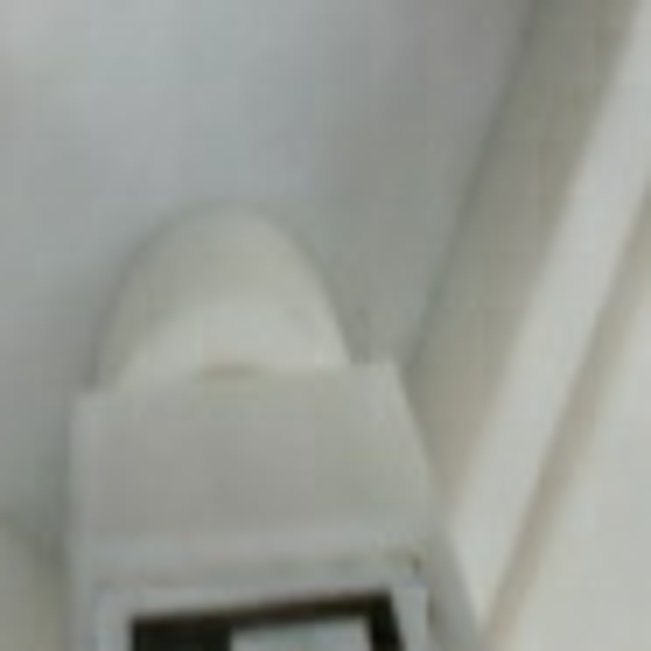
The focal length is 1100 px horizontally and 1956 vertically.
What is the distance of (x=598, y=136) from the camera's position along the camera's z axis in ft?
0.367

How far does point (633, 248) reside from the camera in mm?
114

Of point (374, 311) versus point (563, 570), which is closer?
point (563, 570)

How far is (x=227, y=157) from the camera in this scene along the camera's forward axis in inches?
5.27

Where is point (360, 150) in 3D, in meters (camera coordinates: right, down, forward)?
(0.004, -0.012, 0.136)

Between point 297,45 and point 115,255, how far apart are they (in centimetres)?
2.7

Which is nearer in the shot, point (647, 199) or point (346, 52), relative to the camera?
point (647, 199)

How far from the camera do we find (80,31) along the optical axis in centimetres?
12.9

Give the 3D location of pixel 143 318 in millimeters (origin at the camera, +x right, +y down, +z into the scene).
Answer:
(-21, 0, 127)

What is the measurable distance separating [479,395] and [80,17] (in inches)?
2.07

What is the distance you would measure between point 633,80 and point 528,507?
26mm

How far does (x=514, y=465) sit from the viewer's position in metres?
0.117

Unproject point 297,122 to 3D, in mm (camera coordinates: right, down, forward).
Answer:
(-3, -14, 134)

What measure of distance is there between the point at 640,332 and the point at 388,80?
35 mm

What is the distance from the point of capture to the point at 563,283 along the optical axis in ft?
0.374

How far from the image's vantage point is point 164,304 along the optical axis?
125 mm

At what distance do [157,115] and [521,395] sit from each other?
0.047m

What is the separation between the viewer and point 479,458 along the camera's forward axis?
4.61 inches

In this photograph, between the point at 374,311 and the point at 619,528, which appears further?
the point at 374,311

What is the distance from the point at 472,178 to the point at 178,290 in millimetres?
37

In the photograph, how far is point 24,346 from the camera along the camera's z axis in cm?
13.4
